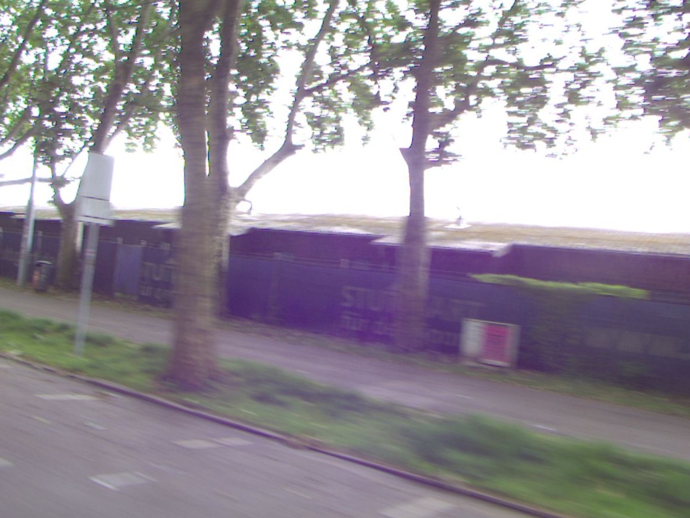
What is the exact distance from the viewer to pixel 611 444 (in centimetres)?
730

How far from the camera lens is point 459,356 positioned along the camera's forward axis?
15737 mm

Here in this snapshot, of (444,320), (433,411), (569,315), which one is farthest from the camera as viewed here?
(444,320)

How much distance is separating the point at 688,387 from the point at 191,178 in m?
10.9

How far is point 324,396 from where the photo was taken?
928cm

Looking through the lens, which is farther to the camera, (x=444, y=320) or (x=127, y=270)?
(x=127, y=270)

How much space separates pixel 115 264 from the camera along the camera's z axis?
78.0 ft

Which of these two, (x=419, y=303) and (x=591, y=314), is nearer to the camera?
(x=591, y=314)

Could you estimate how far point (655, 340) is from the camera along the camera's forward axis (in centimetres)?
1326

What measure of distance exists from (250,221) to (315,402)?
2017cm

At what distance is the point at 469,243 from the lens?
20.4 m

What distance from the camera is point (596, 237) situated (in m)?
20.4

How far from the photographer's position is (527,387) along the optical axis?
12235mm

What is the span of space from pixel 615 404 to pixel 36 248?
2365 centimetres

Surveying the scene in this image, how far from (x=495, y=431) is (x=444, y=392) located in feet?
9.54

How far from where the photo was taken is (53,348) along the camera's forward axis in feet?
38.6

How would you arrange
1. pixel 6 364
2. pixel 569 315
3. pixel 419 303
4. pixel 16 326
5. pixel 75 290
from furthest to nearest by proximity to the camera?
pixel 75 290 > pixel 419 303 > pixel 569 315 > pixel 16 326 > pixel 6 364

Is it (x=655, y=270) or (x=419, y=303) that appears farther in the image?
(x=655, y=270)

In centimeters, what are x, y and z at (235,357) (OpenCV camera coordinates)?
(-189, 163, 1065)

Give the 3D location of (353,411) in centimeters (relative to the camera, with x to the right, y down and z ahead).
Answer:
(13, 210, 877)

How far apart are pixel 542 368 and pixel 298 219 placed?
15.8m

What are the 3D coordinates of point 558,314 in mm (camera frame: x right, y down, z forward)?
(4997, 1247, 14280)

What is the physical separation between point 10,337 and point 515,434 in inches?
399
